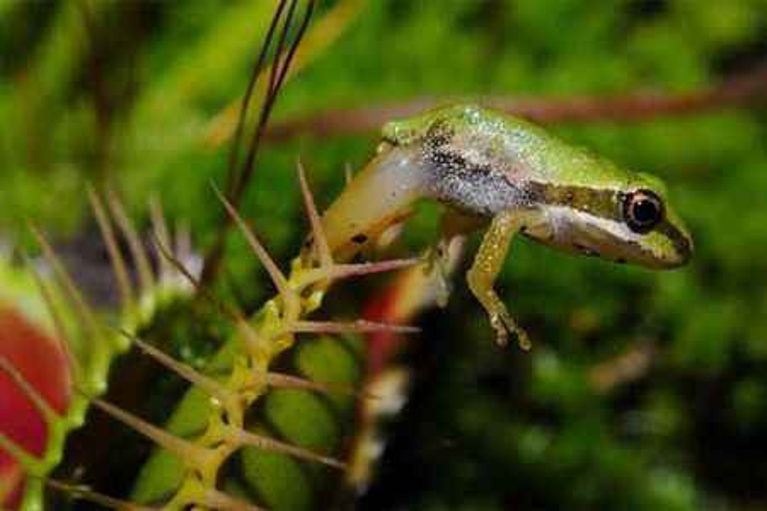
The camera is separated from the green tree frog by 11.9 cm.
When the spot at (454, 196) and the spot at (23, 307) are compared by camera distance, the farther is the spot at (23, 307).
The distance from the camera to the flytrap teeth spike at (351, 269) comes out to 11.7 cm.
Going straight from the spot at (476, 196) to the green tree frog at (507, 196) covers 0.2 cm.
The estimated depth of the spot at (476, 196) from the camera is 12.0 cm.
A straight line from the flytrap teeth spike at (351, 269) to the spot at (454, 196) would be 0.8 cm long.
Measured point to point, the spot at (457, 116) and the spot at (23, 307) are 5.3 cm apart.
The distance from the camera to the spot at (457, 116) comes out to 11.9 cm.
